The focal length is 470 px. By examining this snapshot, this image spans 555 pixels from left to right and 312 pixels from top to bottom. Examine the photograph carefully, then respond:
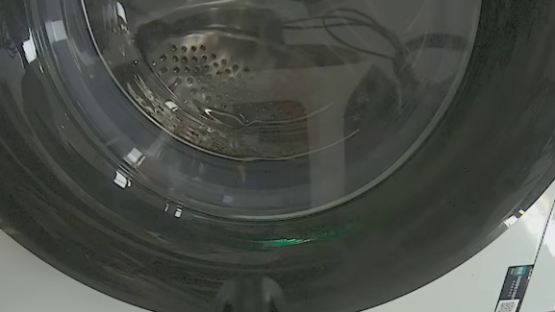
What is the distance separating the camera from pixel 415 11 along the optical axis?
0.35 m

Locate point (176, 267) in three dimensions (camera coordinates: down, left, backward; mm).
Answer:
(98, 88, -399)

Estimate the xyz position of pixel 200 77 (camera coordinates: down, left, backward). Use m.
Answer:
(-0.064, 0.063, -0.407)

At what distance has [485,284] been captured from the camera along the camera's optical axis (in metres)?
0.46

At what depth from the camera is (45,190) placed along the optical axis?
0.37m

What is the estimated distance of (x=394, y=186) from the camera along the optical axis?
38.2 centimetres

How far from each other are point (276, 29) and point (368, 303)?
245 mm

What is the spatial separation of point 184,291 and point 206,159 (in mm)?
120

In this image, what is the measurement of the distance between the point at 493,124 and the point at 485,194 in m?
0.05

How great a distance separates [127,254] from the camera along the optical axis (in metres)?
0.39

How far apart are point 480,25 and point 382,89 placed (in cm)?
7.8

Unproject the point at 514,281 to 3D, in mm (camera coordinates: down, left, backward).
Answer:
(127, -240, -459)

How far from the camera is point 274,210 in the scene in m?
0.41

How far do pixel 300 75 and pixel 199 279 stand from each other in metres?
0.19

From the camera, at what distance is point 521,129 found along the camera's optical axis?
1.125 ft

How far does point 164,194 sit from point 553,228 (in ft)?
1.17

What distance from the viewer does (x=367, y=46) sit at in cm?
36.9

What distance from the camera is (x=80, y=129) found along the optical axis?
1.253 feet
